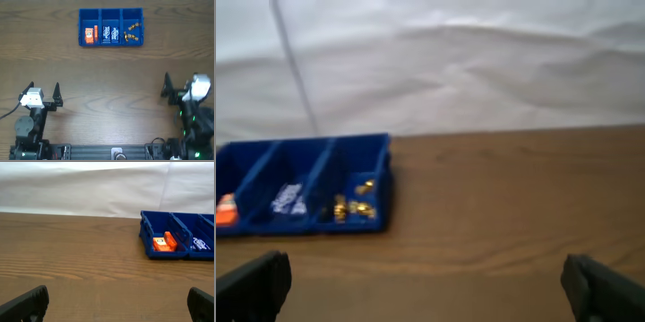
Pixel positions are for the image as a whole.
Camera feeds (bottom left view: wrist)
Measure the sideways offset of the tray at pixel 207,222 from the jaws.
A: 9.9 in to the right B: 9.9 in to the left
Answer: A: 9.9 in to the right
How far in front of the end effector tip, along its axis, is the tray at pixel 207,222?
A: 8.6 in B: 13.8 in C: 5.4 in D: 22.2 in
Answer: B: 13.8 in
